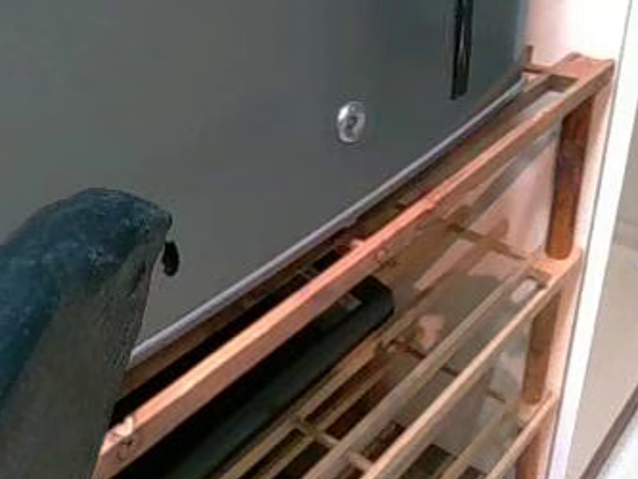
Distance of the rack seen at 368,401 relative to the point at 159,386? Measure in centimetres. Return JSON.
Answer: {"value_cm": 27.5}
